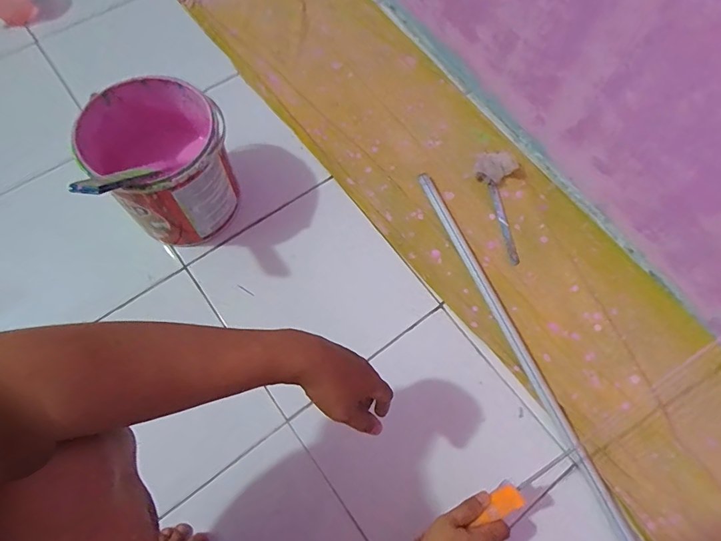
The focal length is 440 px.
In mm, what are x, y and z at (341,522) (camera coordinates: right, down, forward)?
(-27, 353, 620)

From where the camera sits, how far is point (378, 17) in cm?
94.5

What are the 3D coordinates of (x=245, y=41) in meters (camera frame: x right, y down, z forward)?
(-0.231, -0.459, 0.890)

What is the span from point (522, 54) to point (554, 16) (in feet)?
0.295

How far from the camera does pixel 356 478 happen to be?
63.6 centimetres

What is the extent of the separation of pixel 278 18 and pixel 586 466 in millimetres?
971

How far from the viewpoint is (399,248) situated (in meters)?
0.749

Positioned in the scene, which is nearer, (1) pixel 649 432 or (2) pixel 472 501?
(2) pixel 472 501

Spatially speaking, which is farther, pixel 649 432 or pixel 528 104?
pixel 528 104

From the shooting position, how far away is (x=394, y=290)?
2.381ft

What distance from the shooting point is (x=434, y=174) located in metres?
0.804

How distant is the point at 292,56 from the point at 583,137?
22.30 inches

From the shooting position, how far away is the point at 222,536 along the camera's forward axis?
1.944 ft

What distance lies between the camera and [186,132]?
722mm

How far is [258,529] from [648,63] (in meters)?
0.807

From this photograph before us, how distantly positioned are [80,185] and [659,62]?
0.713 meters

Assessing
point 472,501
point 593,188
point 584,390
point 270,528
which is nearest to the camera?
point 472,501

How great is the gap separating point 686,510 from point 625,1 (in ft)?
2.262

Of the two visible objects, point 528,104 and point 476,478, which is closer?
point 476,478

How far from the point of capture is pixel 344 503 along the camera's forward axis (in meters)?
0.627

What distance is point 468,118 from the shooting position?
840 millimetres

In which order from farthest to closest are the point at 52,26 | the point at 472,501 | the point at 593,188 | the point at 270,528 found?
the point at 52,26 > the point at 593,188 > the point at 270,528 > the point at 472,501

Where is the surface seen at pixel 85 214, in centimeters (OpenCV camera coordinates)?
(-57.5, -11.8, 92.7)
